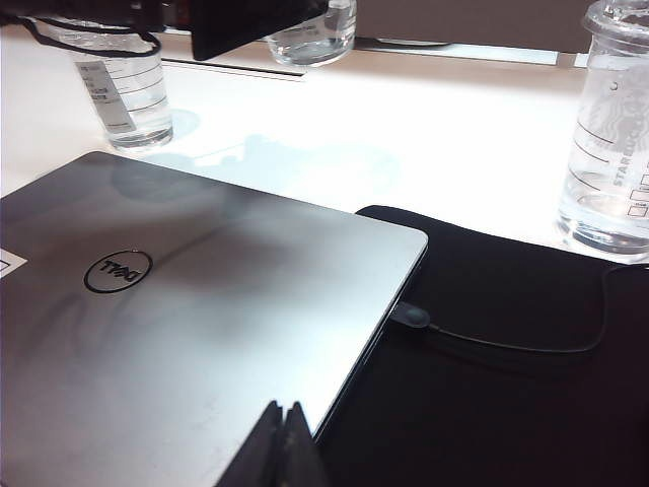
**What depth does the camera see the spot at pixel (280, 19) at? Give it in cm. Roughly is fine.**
27cm

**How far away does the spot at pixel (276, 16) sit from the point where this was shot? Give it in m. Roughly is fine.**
0.27m

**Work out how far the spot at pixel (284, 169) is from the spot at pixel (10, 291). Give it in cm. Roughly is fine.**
23cm

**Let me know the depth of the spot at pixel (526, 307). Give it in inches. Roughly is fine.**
10in

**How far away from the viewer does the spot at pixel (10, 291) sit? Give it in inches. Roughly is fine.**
11in

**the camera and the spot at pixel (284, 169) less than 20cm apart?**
nope

